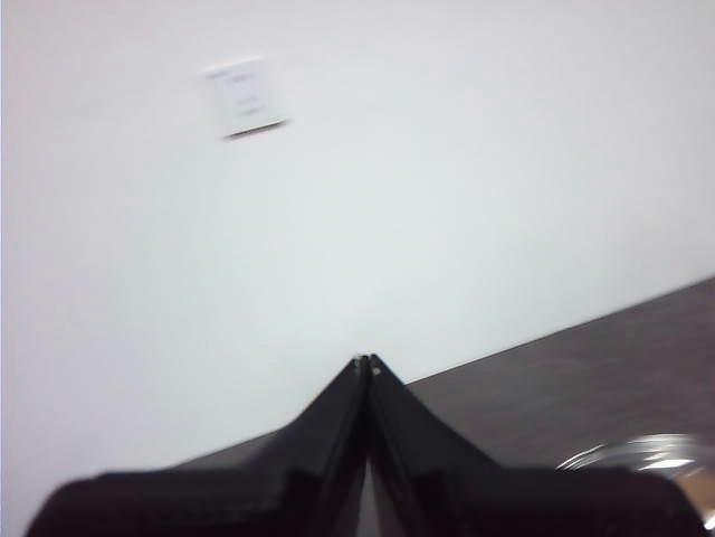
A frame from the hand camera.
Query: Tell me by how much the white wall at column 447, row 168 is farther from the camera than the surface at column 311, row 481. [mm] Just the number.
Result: 784
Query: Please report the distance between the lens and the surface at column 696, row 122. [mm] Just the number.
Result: 902
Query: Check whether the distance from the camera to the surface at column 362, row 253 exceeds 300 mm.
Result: yes
